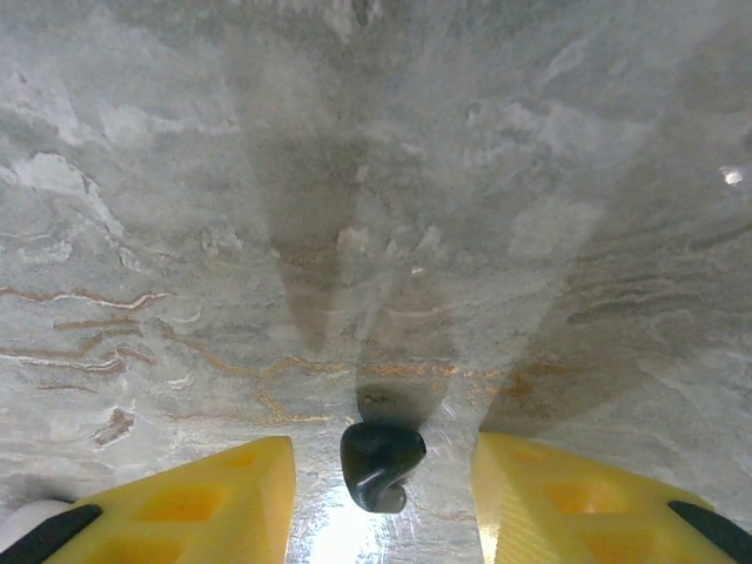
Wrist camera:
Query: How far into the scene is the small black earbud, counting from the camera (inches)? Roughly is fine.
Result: 3 inches
